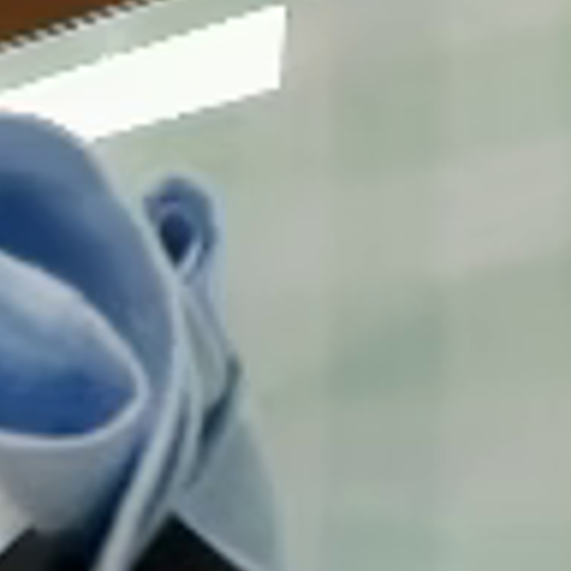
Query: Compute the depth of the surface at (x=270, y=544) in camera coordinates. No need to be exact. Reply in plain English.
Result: 416 mm, roughly.
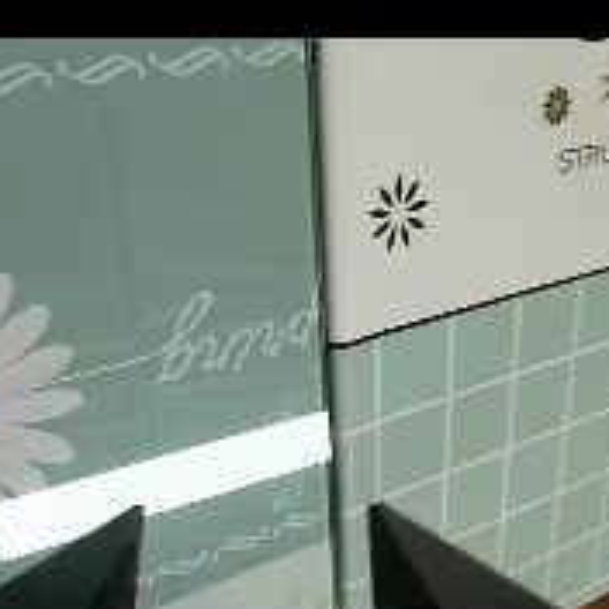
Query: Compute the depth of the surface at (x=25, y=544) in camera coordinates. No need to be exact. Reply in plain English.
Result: 341 mm, roughly.
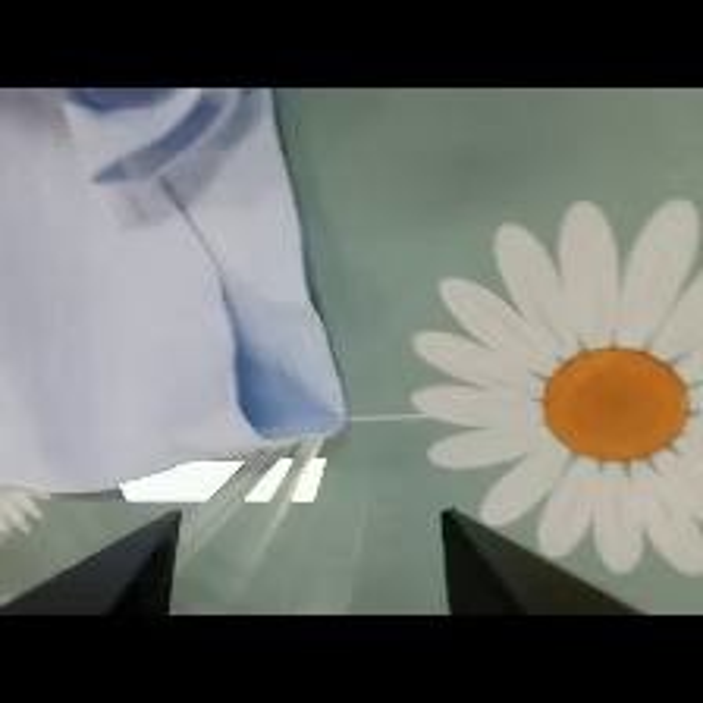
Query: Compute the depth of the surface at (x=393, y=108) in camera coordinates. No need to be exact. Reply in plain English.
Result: 198 mm, roughly.
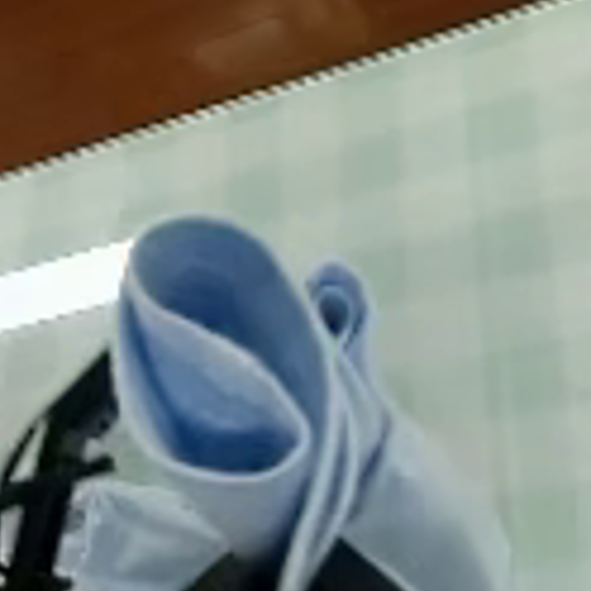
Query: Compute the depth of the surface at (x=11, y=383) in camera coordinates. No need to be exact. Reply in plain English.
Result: 701 mm, roughly.
